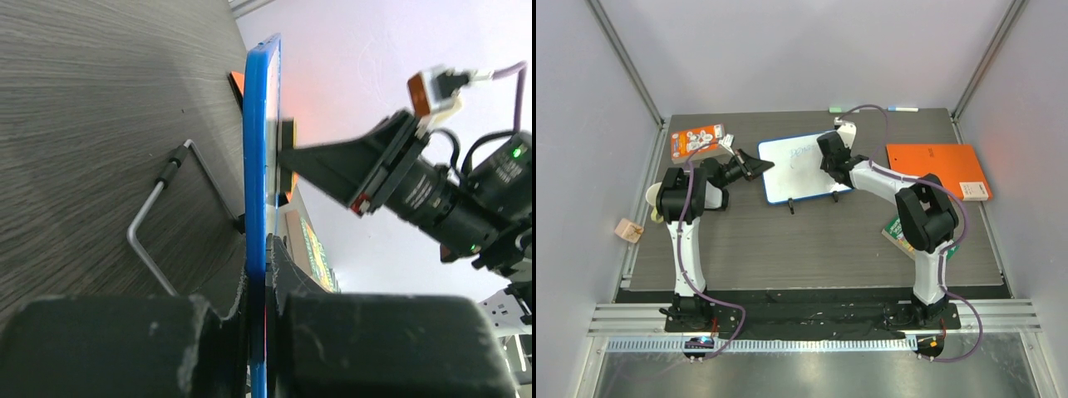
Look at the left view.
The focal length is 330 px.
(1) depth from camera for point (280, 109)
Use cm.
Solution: About 84.0 centimetres.
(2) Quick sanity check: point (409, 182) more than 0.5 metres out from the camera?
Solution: No.
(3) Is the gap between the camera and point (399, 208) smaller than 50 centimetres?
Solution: Yes.
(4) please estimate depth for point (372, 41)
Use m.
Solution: About 0.759 metres.
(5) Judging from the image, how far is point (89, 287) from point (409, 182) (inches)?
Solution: About 10.3 inches.
